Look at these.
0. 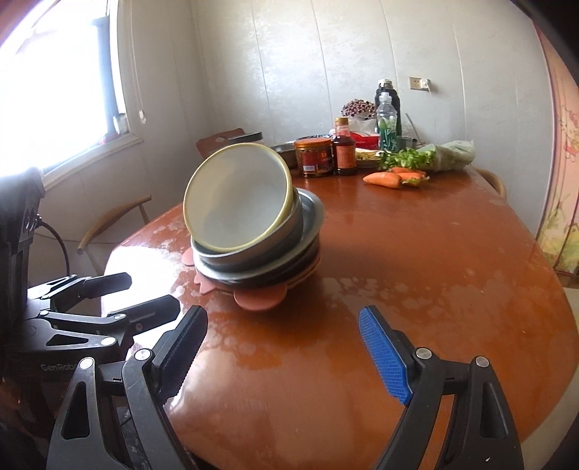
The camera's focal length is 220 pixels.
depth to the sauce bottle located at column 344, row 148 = 50.7 cm
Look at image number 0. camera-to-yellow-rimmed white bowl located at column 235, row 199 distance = 22.2 cm
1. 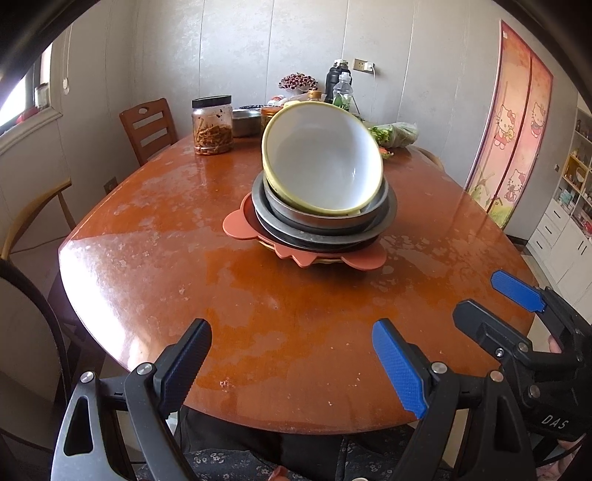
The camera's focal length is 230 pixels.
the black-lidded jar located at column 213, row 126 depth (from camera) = 42.5 cm
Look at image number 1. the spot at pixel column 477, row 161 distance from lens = 122.0 cm
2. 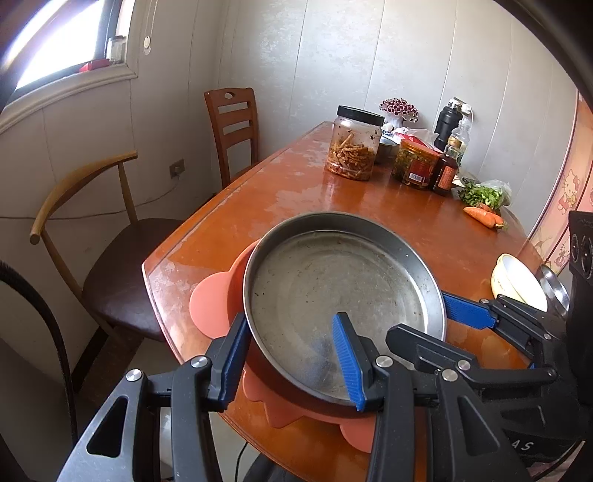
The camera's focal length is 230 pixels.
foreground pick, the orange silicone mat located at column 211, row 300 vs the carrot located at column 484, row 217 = the orange silicone mat
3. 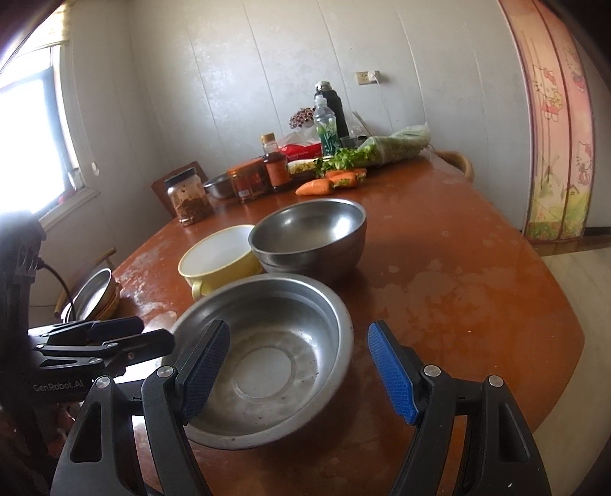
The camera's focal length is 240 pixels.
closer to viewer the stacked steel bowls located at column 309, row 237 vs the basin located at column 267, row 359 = the basin
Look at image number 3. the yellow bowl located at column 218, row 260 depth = 31.7 cm
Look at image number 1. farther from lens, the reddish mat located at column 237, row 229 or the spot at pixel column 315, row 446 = the spot at pixel column 315, row 446
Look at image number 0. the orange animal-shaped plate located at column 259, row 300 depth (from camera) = 18.4 cm
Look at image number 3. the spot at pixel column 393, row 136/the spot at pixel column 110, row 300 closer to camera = the spot at pixel column 110, row 300
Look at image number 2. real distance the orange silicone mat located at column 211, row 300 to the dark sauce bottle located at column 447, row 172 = 55.9 cm
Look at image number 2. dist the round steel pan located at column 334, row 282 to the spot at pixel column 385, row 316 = 4.4 cm
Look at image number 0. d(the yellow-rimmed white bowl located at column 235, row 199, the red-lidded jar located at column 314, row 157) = 38.3 cm
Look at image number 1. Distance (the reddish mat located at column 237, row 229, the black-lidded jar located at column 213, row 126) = 36.9 cm
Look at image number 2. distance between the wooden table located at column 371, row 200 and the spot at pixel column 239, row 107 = 109.3 cm
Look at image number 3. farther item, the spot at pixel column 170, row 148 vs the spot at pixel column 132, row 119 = the spot at pixel column 170, row 148
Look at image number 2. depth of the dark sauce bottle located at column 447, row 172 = 42.6 cm
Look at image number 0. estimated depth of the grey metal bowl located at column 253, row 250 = 17.6 cm
